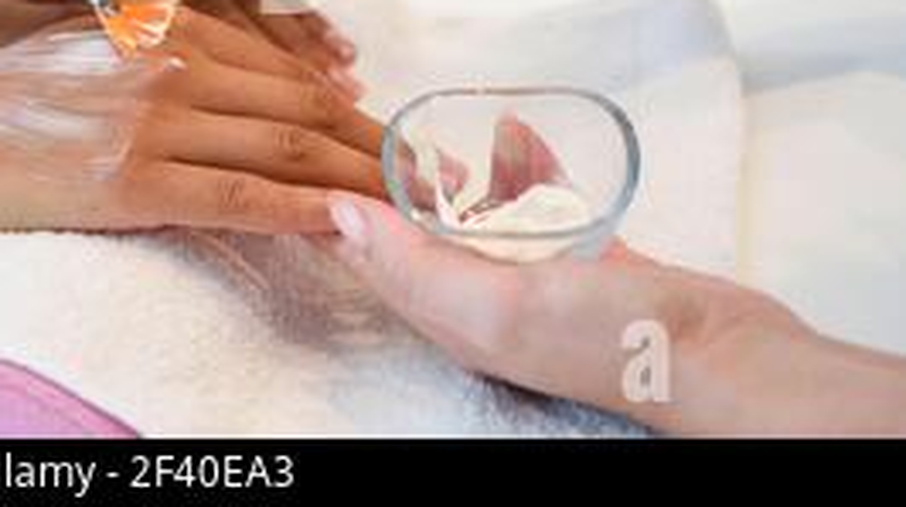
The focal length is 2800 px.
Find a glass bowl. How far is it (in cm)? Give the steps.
Pixel: (516, 171)
Edges: (386, 158), (638, 182)
Apparent span = √((638 - 386)² + (182 - 158)²) = 253 px
Actual span ≈ 6.7 cm
Depth = focal length · actual span / apparent span = 2800 · 6.7 / 253 = 74.2 cm
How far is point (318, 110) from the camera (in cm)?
76.6
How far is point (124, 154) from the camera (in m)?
0.738
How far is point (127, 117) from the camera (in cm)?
75.3
